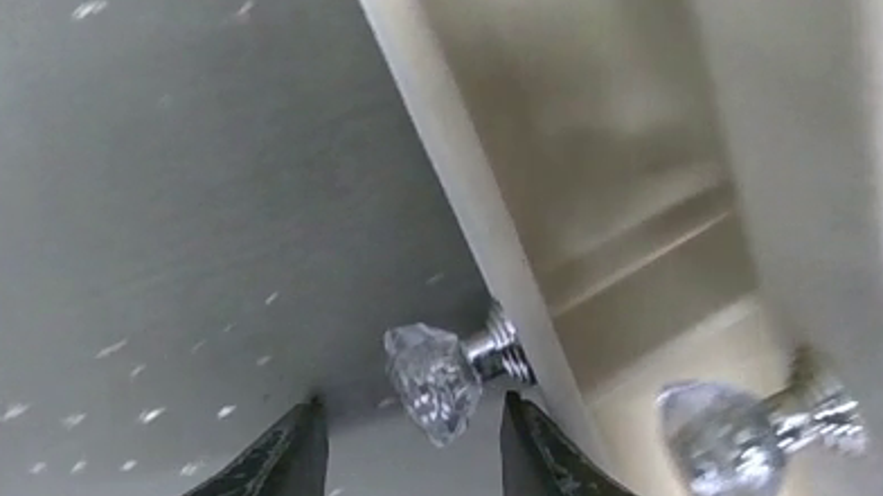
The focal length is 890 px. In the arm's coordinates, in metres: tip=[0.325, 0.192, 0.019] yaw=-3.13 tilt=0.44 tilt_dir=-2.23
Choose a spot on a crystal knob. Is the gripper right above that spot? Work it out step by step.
Crystal knob: at (438, 368)
Spot straight below the gripper: (412, 422)
Error right in the picture ≈ 0.003 m
Error up in the picture ≈ 0.012 m
Picture right, in the arm's axes = (cos(yaw), sin(yaw)) = (cos(-3.13), sin(-3.13)) = (-1.000, -0.012)
Picture up, in the arm's axes = (-sin(yaw), cos(yaw)) = (0.012, -1.000)
Move = error right * picture right + error up * picture up = 0.003 * (-1.000, -0.012) + 0.012 * (0.012, -1.000) = (-0.003, -0.012) m
New position = tip + move = (0.325, 0.192) + (-0.003, -0.012) = (0.322, 0.180) m
Length of the move = sqrt((-0.003)^2 + (-0.012)^2) = 0.012 m
Lined up (within 0.02 m)? 0.012 < 0.02, so yes
